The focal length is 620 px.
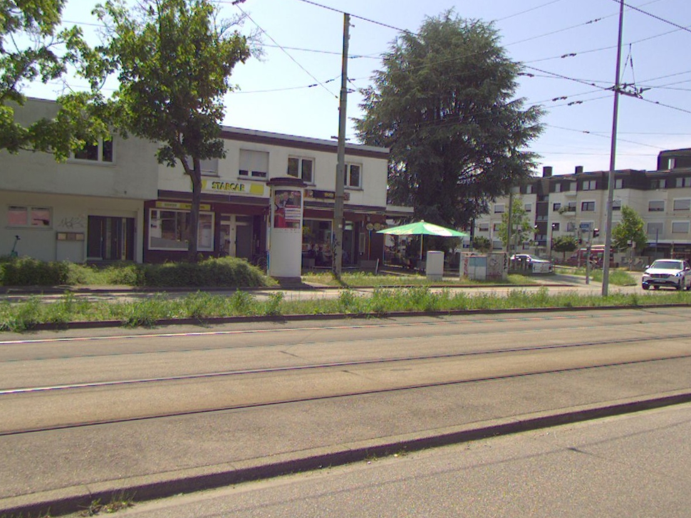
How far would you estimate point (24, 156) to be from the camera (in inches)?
969

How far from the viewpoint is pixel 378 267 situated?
34.4 meters

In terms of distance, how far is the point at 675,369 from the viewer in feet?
29.3

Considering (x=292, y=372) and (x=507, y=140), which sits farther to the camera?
(x=507, y=140)

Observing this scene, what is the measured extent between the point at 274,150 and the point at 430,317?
66.8ft

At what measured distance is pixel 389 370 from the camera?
7745 mm

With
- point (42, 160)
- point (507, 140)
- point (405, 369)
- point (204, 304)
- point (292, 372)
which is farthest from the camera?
point (507, 140)

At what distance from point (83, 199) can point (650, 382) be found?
26002mm

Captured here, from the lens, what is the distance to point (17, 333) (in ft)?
28.6

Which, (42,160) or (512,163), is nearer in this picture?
(42,160)

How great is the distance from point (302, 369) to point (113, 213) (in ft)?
81.1

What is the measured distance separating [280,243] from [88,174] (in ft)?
30.7

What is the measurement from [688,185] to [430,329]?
271 feet

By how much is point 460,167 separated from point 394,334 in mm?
39054

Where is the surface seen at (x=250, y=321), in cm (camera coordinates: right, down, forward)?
(-176, 111, 1124)

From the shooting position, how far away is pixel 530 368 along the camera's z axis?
8.43 meters

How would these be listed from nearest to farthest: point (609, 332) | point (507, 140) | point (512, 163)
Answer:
point (609, 332) → point (512, 163) → point (507, 140)

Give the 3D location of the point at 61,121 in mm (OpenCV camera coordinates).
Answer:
(-8519, -3969, 17719)

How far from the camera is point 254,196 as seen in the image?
103 ft

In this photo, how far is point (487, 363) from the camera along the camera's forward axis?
338 inches

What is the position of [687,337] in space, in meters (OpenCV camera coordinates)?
(6.30, 1.42, 12.23)

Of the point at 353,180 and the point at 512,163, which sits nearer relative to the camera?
the point at 353,180

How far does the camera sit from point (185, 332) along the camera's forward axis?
9.69m
